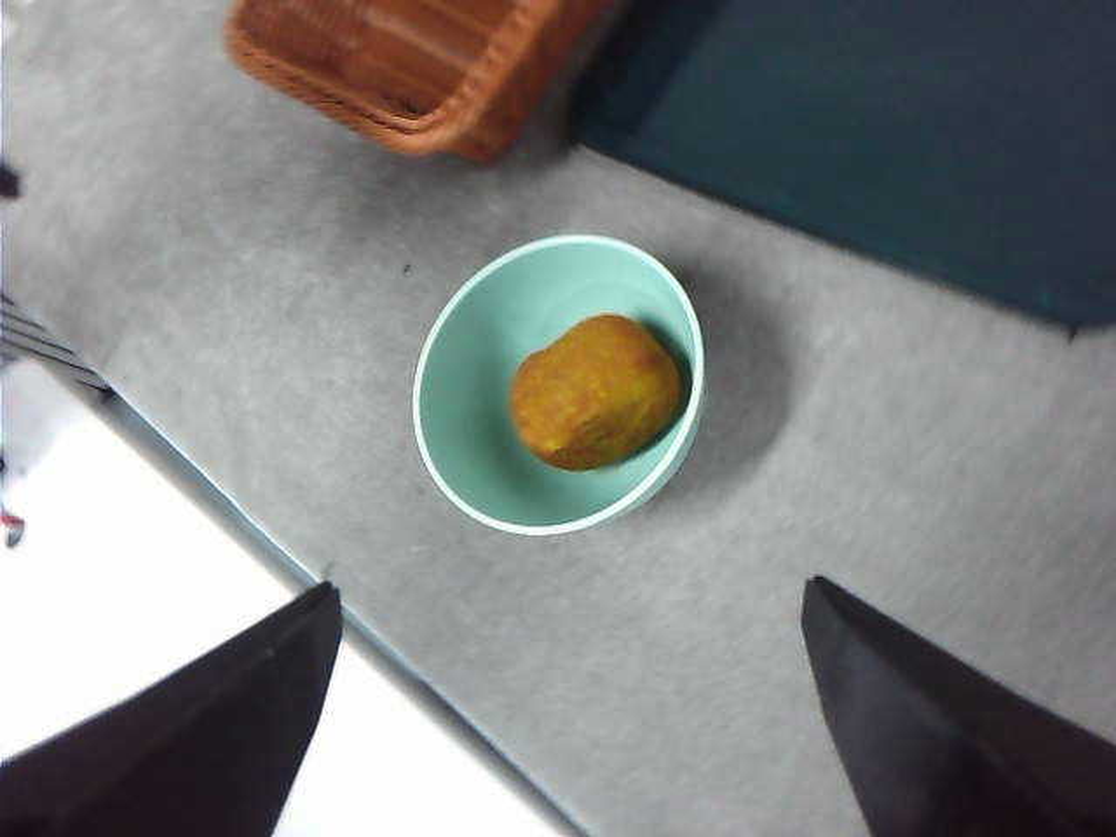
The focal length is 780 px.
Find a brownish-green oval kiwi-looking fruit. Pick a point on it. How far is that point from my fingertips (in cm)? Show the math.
Where the fingertips would meet: pixel (578, 604), depth ≈ 12.3 cm
Brownish-green oval kiwi-looking fruit: pixel (598, 393), depth ≈ 30.1 cm
Forward = object depth - fingertip depth = 30.1 - 12.3 = 17.8 cm
Right of the fingertips ≈ 0.9 cm
Down from the fingertips ≈ -3.8 cm
Distance = sqrt(forward^2 + right^2 + down^2) = sqrt(17.8^2 + 0.9^2 + (-3.8)^2) = 18.2 cm
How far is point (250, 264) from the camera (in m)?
0.460
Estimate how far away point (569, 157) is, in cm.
39.4
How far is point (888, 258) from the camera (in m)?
0.313
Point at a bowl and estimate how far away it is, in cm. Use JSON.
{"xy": [560, 279], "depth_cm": 33.3}
